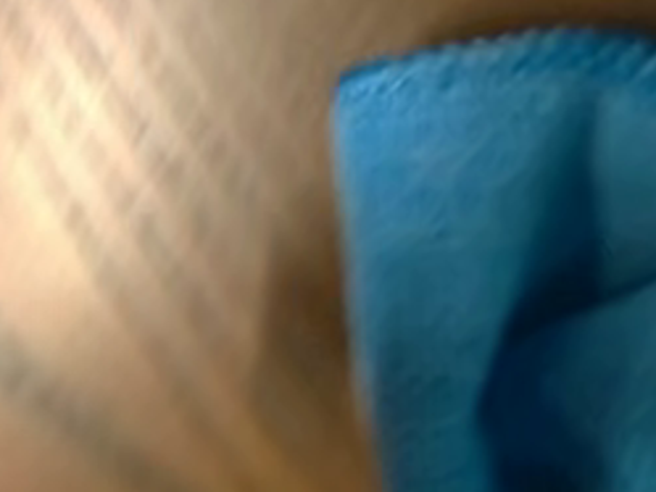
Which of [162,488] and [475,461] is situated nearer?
[475,461]

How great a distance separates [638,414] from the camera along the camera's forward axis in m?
0.105

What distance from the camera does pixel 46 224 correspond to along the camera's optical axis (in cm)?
12.9

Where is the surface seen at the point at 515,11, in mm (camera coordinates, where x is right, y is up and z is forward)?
(23, 29, 106)

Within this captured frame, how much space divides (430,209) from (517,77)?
19 millimetres

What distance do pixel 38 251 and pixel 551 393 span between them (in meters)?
0.079

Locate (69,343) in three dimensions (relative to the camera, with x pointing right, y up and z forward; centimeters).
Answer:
(-4.2, -1.6, 13.6)

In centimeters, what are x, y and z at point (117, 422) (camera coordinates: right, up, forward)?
(-3.5, -2.9, 13.9)

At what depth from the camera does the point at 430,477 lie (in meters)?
0.115

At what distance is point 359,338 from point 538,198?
0.030 metres

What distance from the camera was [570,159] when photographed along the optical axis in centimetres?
10.4

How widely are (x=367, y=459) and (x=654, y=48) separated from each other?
2.78 inches

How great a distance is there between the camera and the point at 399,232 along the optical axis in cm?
11.0

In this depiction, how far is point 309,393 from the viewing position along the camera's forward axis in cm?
12.9

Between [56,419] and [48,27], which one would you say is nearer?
[48,27]

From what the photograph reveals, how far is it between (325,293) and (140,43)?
0.143 feet

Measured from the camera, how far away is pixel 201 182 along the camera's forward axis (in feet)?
0.400

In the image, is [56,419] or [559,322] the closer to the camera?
[559,322]

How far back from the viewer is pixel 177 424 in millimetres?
136

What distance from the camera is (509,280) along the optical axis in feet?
0.356
